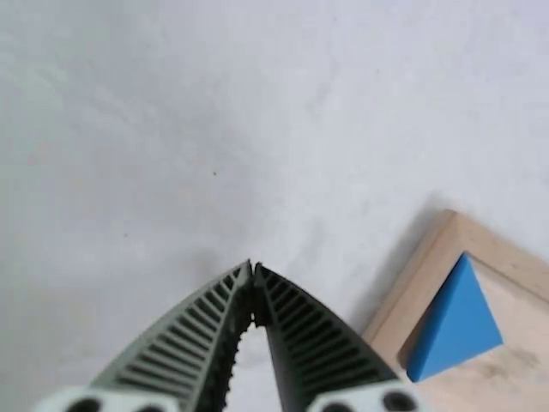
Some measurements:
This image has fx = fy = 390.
what depth is the spot at pixel x=232, y=208 at
Reply in plain English.
The spot at pixel x=232, y=208 sits about 13.5 cm away.
i need the depth for the spot at pixel x=439, y=306
Reply in plain English.
Roughly 13.2 cm.
Measure how far the spot at pixel x=232, y=208 and the spot at pixel x=203, y=242 are from each other. Reply in plain English.
It comes to 1.6 cm.
Distance from the spot at pixel x=439, y=306 to the spot at pixel x=128, y=159? Reply in plain English.
Looks like 11.8 cm.
Next, the distance between the spot at pixel x=216, y=138 and the spot at pixel x=474, y=264. Reply in plain English.
That's roughly 10.1 cm.
Distance of the spot at pixel x=474, y=264 from the lens? Reply in plain English.
I'd estimate 13.8 cm.
From the camera's point of view, is the spot at pixel x=216, y=138 more than 9 cm away? True or false?
true
